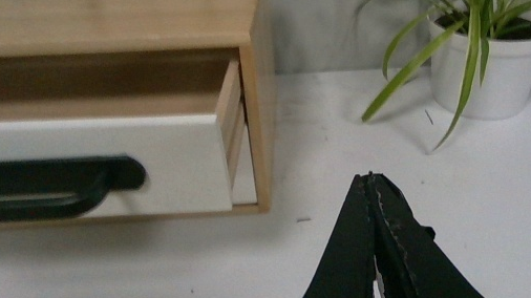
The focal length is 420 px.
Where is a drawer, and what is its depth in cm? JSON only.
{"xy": [174, 157], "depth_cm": 27.1}
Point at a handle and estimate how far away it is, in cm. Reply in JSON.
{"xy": [54, 187], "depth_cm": 25.8}
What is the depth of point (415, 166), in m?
0.523
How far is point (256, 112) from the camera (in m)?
0.386
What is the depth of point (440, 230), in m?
0.434
